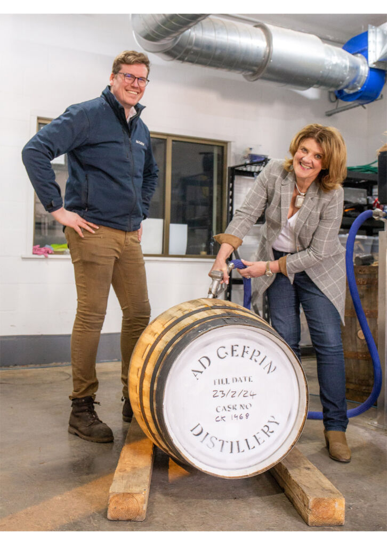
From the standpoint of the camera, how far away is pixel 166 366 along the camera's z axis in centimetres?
150

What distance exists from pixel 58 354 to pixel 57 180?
1.57m

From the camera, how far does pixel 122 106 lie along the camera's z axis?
2162 mm

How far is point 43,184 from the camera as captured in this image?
2.02 meters

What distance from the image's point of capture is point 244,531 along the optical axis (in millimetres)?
1443

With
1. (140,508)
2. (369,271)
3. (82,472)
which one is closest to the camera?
(140,508)

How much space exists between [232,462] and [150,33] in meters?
3.21

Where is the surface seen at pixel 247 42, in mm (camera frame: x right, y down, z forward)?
(452, -1942, 3969)

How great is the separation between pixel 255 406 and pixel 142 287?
0.96 metres

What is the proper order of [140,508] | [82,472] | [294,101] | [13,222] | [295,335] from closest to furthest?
[140,508], [82,472], [295,335], [13,222], [294,101]

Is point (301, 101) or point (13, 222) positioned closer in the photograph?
point (13, 222)

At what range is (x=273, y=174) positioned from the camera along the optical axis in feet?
7.21

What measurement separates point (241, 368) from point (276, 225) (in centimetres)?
88

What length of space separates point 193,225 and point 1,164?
1.97 meters

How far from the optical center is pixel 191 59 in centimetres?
399

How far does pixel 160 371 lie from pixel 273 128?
167 inches

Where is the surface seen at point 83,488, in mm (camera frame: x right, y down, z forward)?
(-407, 803, 1745)

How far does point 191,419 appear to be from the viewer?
1.52 metres

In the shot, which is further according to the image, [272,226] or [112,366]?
[112,366]

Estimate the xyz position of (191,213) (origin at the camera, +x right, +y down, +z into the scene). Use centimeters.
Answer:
(-2, -63, 502)

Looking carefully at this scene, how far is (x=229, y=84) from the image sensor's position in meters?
4.94

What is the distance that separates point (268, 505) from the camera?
1.63 m

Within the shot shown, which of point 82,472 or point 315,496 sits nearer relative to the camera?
point 315,496
